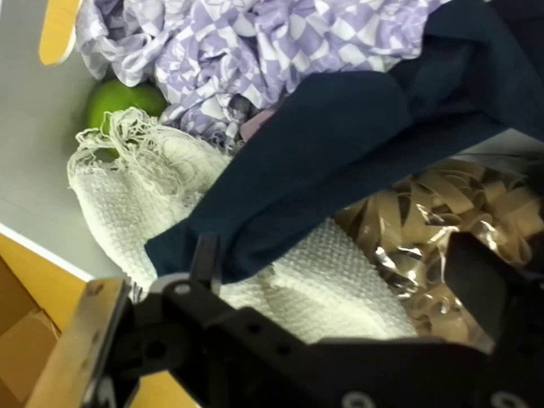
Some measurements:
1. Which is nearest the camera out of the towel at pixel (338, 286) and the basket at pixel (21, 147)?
the towel
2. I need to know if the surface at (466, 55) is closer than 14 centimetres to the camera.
no
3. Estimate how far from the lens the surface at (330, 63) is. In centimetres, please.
21.7 centimetres
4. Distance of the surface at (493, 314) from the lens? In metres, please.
0.125 metres
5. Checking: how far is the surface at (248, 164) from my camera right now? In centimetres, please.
19.9 centimetres
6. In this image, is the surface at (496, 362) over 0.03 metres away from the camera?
yes
